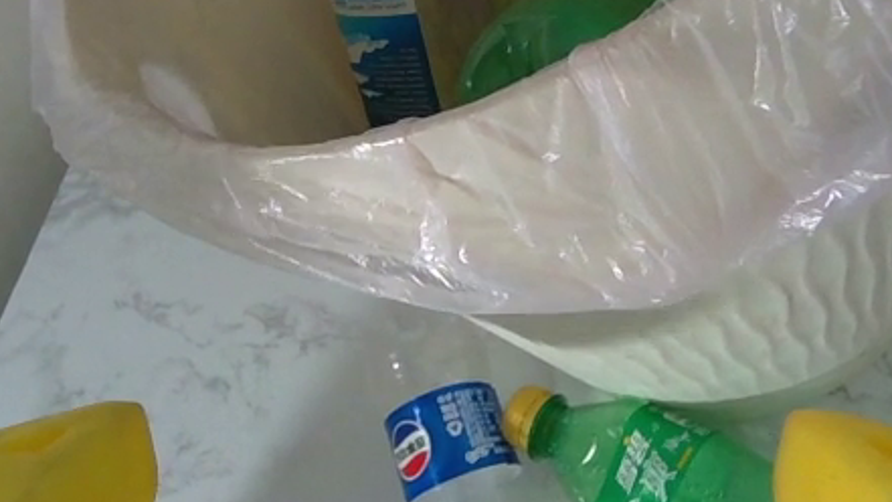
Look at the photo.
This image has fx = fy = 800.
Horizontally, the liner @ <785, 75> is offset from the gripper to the right.
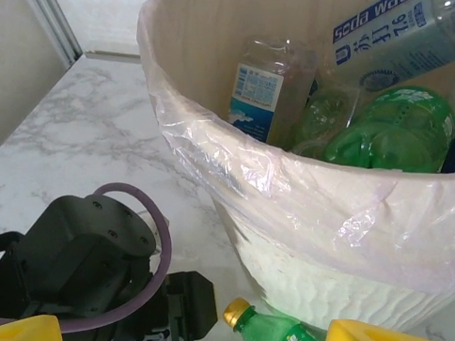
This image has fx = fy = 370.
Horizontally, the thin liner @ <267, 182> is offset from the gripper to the right.
